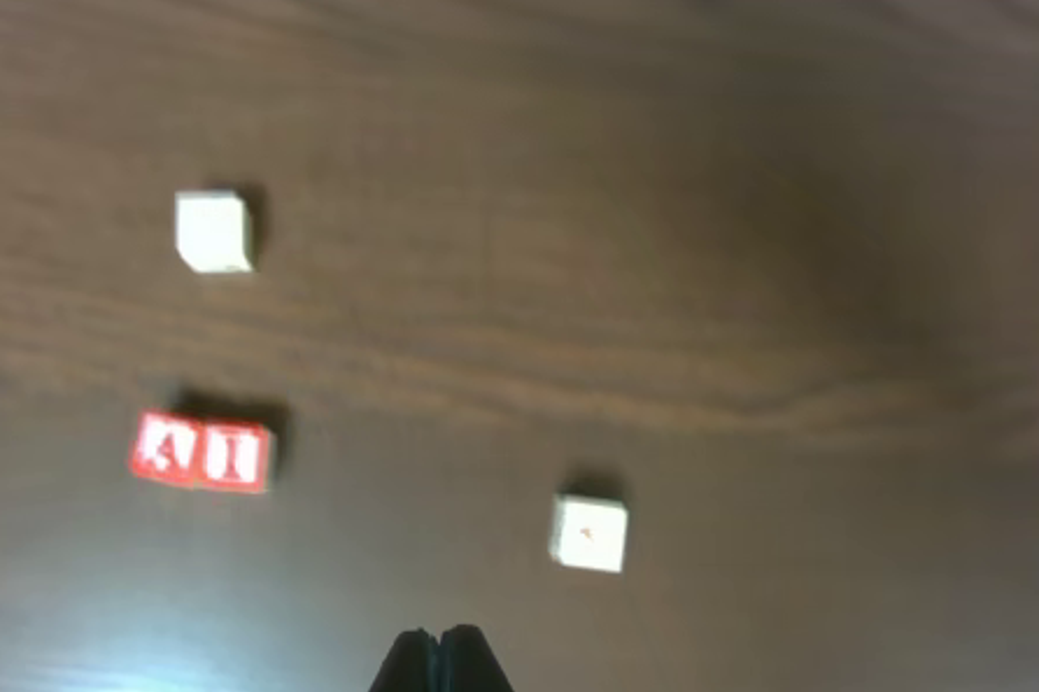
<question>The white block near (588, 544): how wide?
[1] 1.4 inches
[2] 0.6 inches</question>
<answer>[1]</answer>
